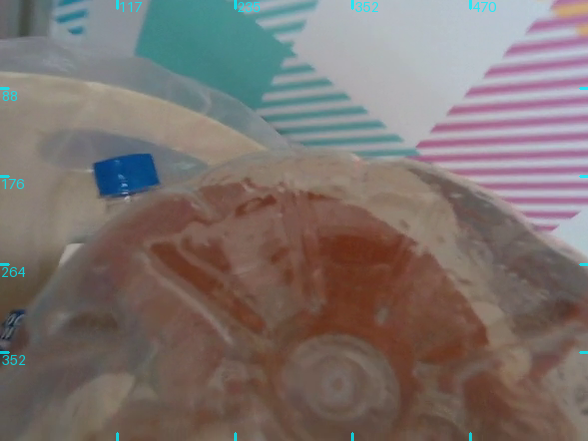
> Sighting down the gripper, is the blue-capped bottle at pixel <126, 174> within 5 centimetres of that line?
No
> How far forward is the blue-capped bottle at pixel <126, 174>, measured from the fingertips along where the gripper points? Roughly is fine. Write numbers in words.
Twelve centimetres
